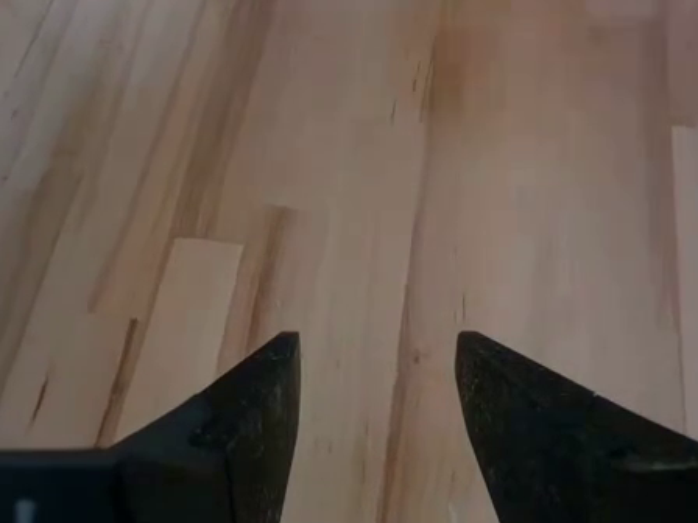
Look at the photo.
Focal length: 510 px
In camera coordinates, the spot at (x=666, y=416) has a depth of 9.3 inches.
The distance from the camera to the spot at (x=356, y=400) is 9.7 inches.
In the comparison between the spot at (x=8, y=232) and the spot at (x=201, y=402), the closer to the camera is the spot at (x=201, y=402).
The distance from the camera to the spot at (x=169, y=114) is 12.3 inches.
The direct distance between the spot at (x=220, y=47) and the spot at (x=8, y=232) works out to 6.8 inches.
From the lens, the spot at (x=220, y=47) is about 12.9 inches away.
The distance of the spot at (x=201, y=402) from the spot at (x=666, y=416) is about 9.6 inches.
